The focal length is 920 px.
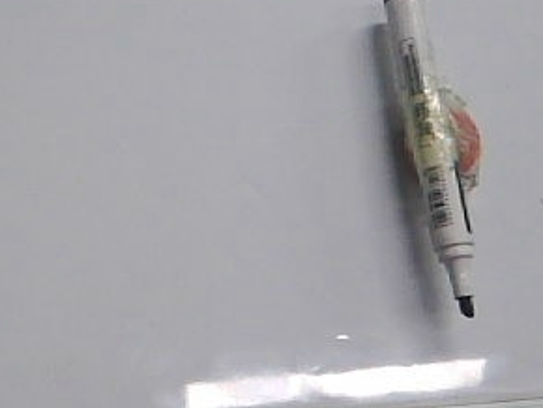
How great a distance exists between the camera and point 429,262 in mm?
368

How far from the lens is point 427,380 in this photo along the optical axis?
1.163 ft

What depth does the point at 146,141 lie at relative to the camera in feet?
1.20

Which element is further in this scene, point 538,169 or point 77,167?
point 538,169

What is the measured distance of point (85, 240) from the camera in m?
0.35

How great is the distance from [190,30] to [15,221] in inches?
4.21

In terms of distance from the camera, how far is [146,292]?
34.9cm

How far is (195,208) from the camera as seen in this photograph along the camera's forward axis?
0.36 metres

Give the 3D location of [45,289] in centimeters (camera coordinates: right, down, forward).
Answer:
(-8.6, 3.2, 34.4)

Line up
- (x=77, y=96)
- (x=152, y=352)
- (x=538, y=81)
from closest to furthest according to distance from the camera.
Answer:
(x=152, y=352)
(x=77, y=96)
(x=538, y=81)

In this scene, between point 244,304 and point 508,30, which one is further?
point 508,30

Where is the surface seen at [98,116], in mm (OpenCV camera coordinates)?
(-69, -35, 367)

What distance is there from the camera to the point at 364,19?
1.297 feet

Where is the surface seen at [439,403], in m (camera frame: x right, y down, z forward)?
(0.063, 0.075, 0.354)

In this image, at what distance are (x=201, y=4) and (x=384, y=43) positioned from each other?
0.08m

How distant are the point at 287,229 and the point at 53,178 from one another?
0.09 m

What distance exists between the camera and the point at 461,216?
351 millimetres

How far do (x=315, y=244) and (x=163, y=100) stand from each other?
0.08 metres

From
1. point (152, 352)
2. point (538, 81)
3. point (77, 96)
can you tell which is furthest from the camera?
point (538, 81)

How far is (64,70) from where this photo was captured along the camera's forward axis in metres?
0.37

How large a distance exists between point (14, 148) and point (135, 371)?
0.10 m

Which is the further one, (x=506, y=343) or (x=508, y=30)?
(x=508, y=30)

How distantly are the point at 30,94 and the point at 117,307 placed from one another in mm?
94
